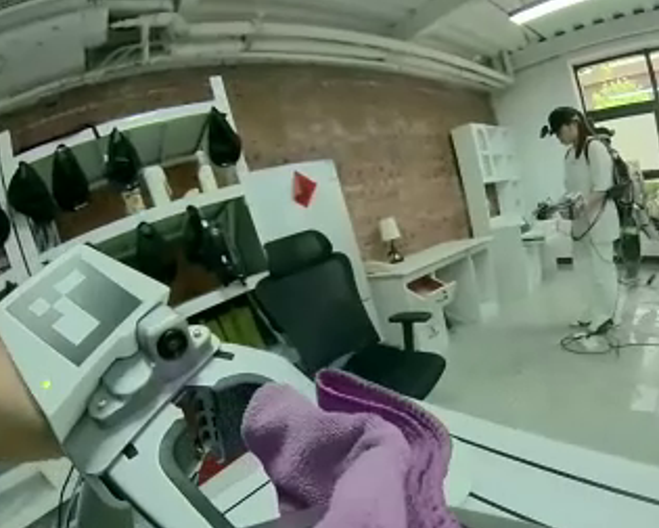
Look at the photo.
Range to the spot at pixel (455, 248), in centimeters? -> around 288.9 cm
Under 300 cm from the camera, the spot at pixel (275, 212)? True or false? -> true
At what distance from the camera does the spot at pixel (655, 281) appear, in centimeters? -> around 226.0 cm
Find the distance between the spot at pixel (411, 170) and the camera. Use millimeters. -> around 3276 mm
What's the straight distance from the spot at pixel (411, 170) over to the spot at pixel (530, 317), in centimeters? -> around 189.0 cm
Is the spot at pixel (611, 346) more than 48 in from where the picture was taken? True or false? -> true
